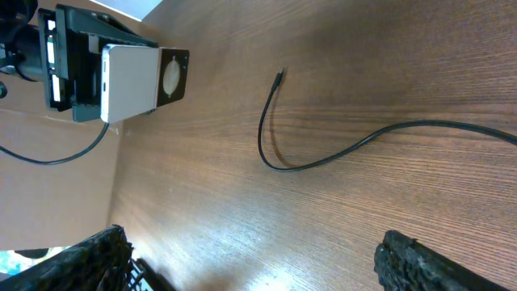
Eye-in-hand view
From the jaws, how far left or right is the phone at (x=144, y=69)? Use centimetres. A rough figure will do. left by 12 cm
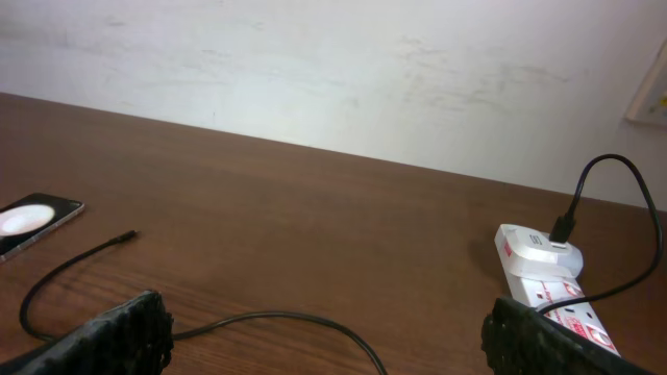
From the jaws, how far left or right is the phone at (x=43, y=211)? Use centimetres. A rough figure will do. left by 33 cm
